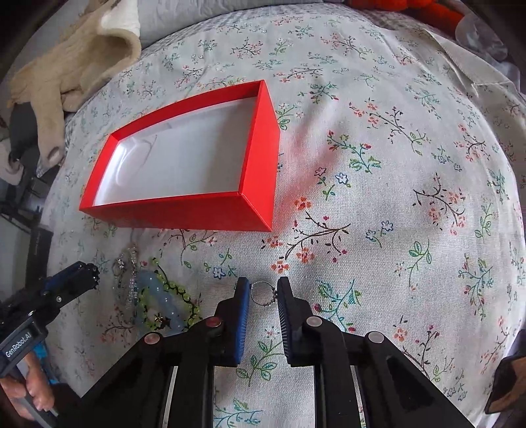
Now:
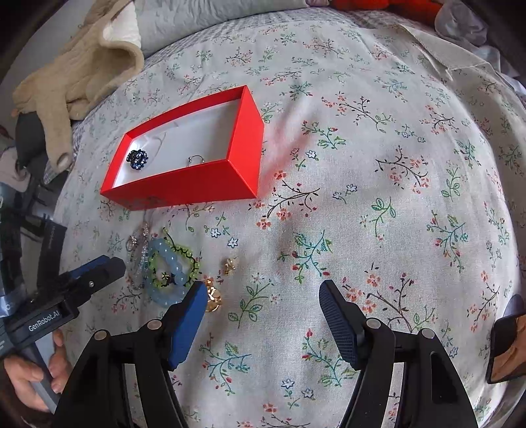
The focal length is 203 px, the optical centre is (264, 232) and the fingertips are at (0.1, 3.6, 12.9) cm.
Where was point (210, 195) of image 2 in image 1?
[212, 224]
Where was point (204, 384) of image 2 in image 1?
out of view
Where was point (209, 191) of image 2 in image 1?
[213, 220]
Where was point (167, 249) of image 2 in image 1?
[159, 287]
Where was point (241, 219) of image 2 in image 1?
[252, 260]
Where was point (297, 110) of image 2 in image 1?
[321, 117]
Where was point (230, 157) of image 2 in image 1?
[244, 189]
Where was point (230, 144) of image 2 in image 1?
[244, 169]
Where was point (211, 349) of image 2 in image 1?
[217, 403]
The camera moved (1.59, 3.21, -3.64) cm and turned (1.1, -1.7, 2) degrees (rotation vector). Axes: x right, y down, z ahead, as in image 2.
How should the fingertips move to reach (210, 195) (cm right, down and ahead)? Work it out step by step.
In image 1: (212, 224)
Lens distortion: small
Without the rotation = (212, 224) rotated by (-1.1, 1.7, -2) degrees = (218, 230)
Shift in y = 230 − 195 = 35 px
Pixels from centre = 230 − 232 = -2 px
Depth = (focal length × move down − pixels from centre × move ahead) / shift = (203 × 3.21 − (-2) × (-3.64)) / 35 = (651.63 − 7.28) / 35 = 644.35 / 35 = 18.4 cm
Right of the camera = (x − centre x) × depth / focal length = (210 − 264) × 18.4 / 203 = -4.9 cm
Down from the camera = (y − centre y) × depth / focal length = (195 − 232) × 18.4 / 203 = -3.4 cm
Offset = (right, down, depth) − fingertips = (-4.9, -3.4, 18.4) − (0.1, 3.6, 12.9) = (-5.0, -7.0, 5.5) cm
Would the fingertips close on that exact spot? no
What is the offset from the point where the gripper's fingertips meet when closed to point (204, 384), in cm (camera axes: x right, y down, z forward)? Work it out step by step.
In image 1: out of view, so can't triangulate
Depth by eye ≈ 13.1 cm
Right of the camera ≈ -5.0 cm
Down from the camera ≈ 12.8 cm
Offset = (right, down, depth) − fingertips = (-5.0, 12.8, 13.1) − (0.1, 3.6, 12.9) = (-5.1, 9.2, 0.2) cm
Would the fingertips close on that exact spot? no
